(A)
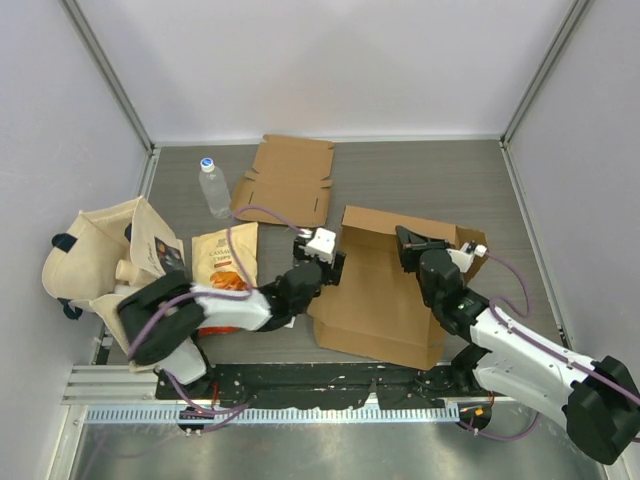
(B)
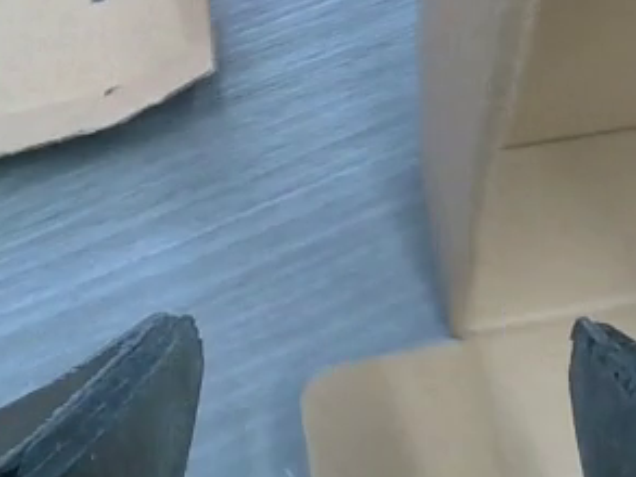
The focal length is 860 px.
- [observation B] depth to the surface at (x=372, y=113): 28.1 cm
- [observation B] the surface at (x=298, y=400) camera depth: 24.1 cm
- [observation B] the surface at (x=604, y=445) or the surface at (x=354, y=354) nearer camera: The surface at (x=604, y=445)
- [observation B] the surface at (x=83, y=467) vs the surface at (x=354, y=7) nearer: The surface at (x=83, y=467)
